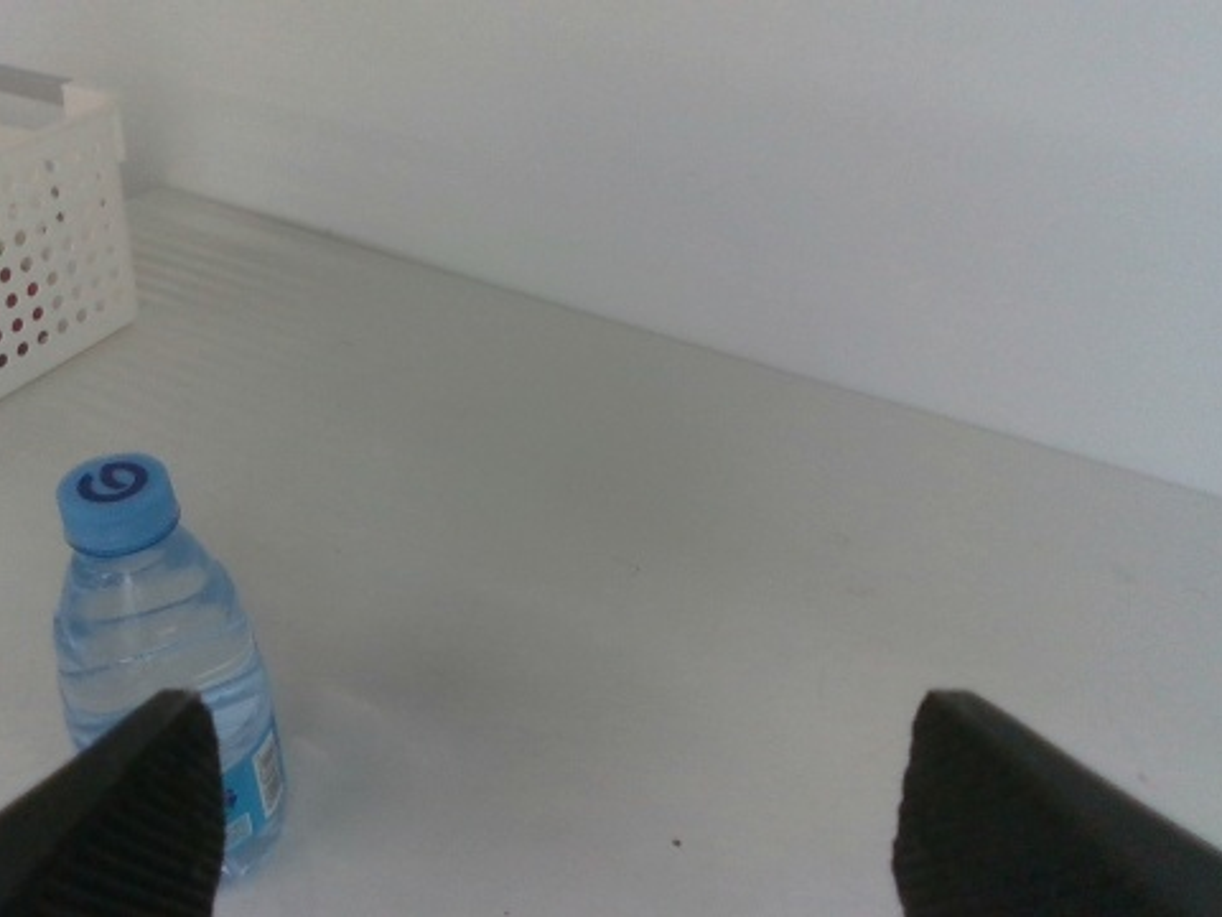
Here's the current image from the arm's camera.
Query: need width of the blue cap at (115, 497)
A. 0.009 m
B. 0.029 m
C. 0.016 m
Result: B. 0.029 m
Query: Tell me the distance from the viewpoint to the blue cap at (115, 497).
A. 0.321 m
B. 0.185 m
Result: A. 0.321 m
